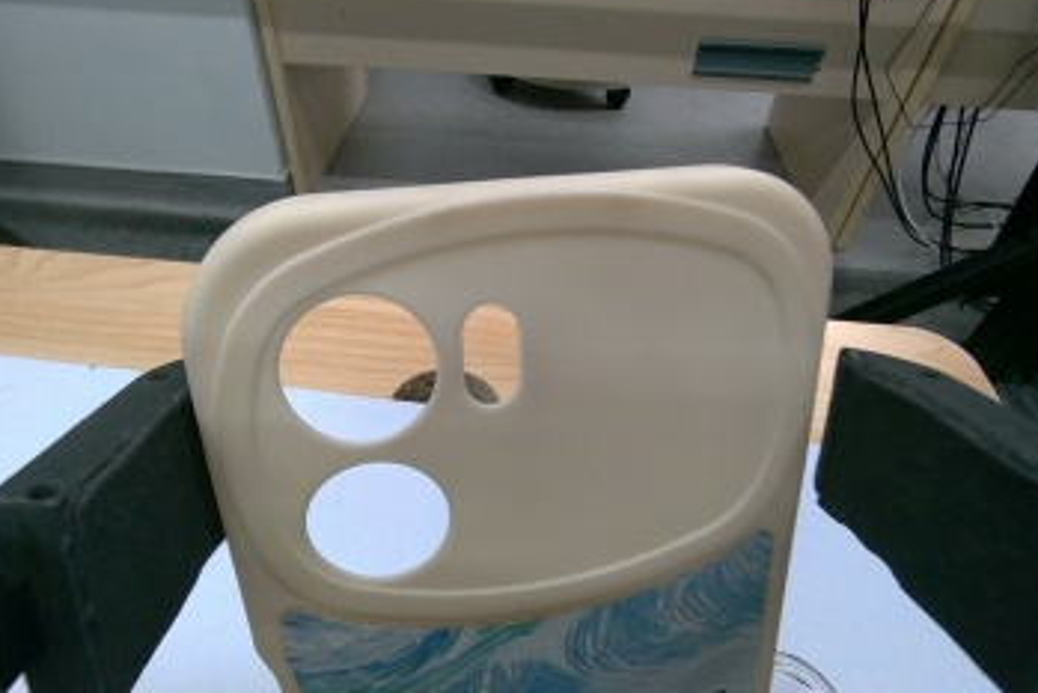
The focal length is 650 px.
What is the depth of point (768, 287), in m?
0.078
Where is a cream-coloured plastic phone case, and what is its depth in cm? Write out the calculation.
Pixel: (596, 584)
Opposite edges: (199, 426), (806, 430)
Size in the image = sqrt((806 - 199)^2 + (430 - 426)^2) = 607 px
Real size: about 7.8 cm
Depth = focal length * real size / size in the image = 650 * 7.8 / 607 = 8.4 cm
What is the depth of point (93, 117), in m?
1.368
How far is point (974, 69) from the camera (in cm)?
109.7
